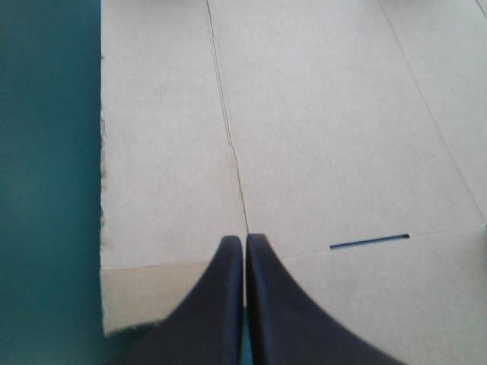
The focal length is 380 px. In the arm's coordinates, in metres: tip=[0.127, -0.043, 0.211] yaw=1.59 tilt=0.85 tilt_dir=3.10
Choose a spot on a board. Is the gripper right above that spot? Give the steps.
Board: pixel (327, 114)
Where the gripper would land: (231, 315)
Error right in the picture ~ 0.084 m
Error up in the picture ~ 0.156 m
Picture right, in the arm's axes = (cos(yaw), sin(yaw)) = (cos(1.59), sin(1.59)) = (-0.019, 1.000)
Picture up, in the arm's axes = (-sin(yaw), cos(yaw)) = (-1.000, -0.019)
Move = error right * picture right + error up * picture up = 0.084 * (-0.019, 1.000) + 0.156 * (-1.000, -0.019) = (-0.158, 0.081) m
Goal = tip + move = (0.127, -0.043) + (-0.158, 0.081) = (-0.031, 0.038) m
Distance to move = sqrt((-0.158)**2 + 0.081**2) = 0.178 m
Lined up (within 0.02 m)? 0.178 >= 0.02, so no
